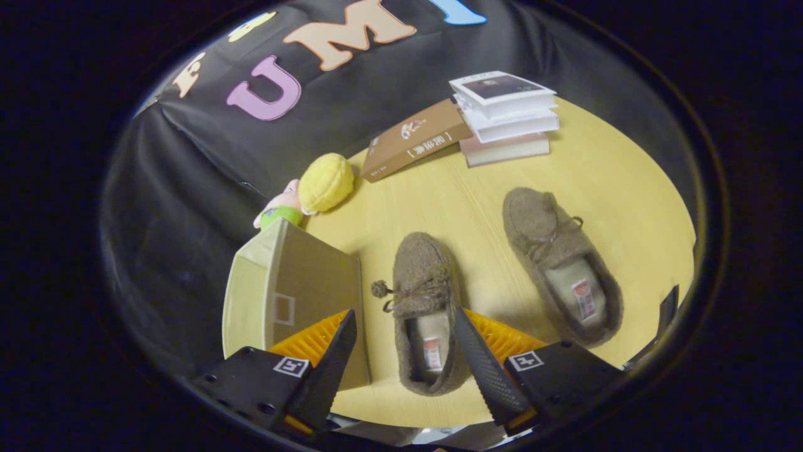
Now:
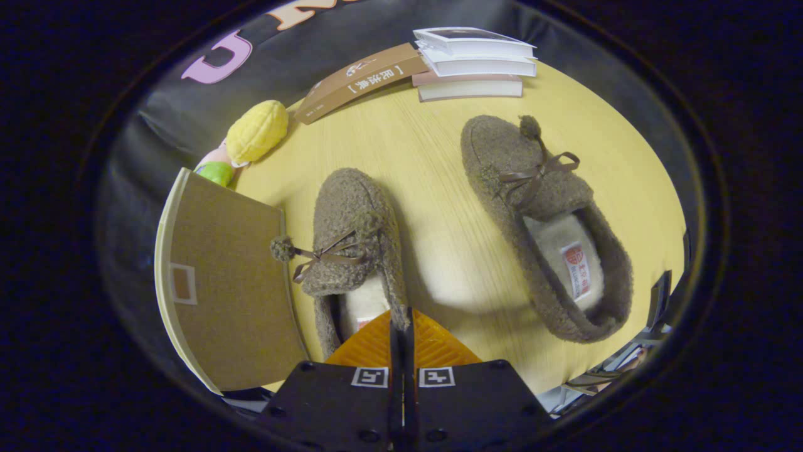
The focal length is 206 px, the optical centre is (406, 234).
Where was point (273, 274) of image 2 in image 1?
[352, 306]
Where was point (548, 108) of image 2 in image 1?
[571, 160]
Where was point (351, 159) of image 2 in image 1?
[416, 220]
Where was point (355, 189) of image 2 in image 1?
[428, 249]
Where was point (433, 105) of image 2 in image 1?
[479, 170]
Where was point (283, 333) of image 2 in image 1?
[354, 353]
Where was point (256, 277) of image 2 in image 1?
[339, 308]
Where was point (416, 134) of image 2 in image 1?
[467, 199]
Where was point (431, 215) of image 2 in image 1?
[481, 266]
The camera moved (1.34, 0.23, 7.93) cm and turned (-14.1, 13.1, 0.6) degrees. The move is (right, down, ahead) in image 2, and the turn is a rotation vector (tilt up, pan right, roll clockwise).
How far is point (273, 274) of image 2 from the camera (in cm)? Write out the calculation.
Match in image 1: (352, 306)
Lens distortion: too large to triangulate
Estimated depth: about 21.5 cm
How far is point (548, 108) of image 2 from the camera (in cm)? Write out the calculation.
Match in image 1: (571, 160)
Lens distortion: too large to triangulate
Estimated depth: about 20.3 cm
